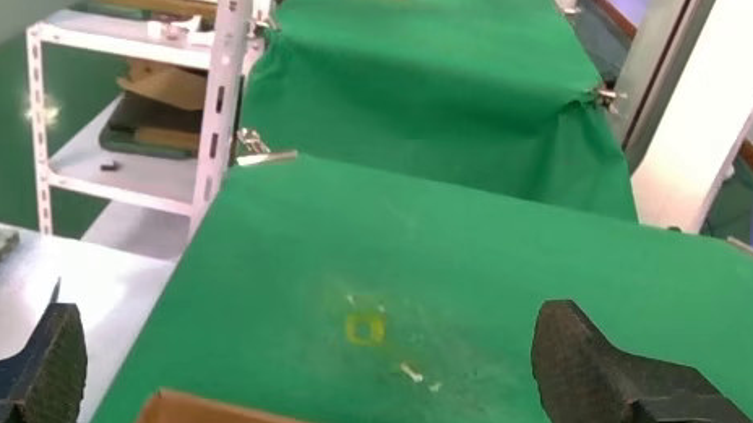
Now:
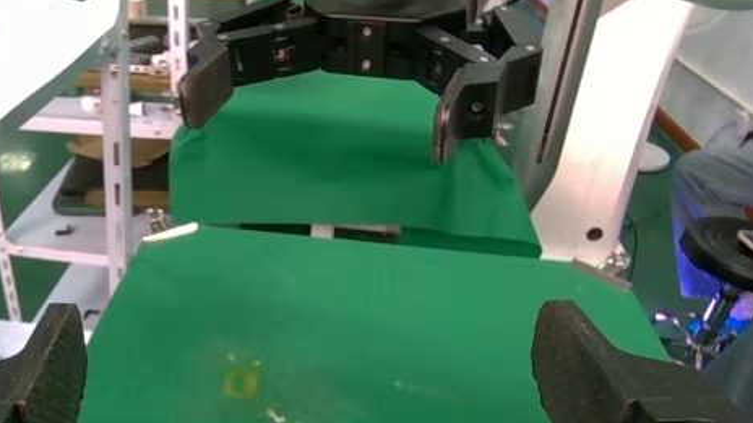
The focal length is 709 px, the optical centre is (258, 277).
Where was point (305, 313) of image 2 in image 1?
[432, 260]
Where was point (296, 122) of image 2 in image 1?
[388, 66]
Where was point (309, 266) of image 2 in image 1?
[429, 211]
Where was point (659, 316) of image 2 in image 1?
hidden
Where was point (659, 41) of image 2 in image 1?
out of view
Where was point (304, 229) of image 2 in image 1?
hidden
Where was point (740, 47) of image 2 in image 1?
out of view
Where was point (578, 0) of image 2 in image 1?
out of view
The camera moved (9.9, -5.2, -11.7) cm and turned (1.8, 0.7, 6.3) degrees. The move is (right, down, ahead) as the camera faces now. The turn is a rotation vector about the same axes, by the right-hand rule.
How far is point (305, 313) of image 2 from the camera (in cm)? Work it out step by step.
In image 1: (432, 260)
Lens distortion: small
With the camera's turn undone = (432, 260) rotated by (-1.8, -0.7, -6.3) degrees = (421, 264)
Disparity in x = 421 - 305 = 116 px
Pixels from centre = 421 - 258 = 163 px
Depth = (focal length × move right - pixels from centre × move ahead) / disparity = (709 × 9.9 - 163 × (-11.7)) / 116 = (7019.1 - (-1907.1)) / 116 = 8926.2 / 116 = 77.0 cm
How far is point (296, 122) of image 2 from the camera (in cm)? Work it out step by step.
In image 1: (388, 66)
Lens distortion: small
With the camera's turn undone = (388, 66) rotated by (-1.8, -0.7, -6.3) degrees = (356, 78)
Disparity in x = 356 - 296 = 60 px
Pixels from centre = 356 - 258 = 98 px
Depth = (focal length × move right - pixels from centre × move ahead) / disparity = (709 × 9.9 - 98 × (-11.7)) / 60 = (7019.1 - (-1146.6)) / 60 = 8165.7 / 60 = 136.1 cm
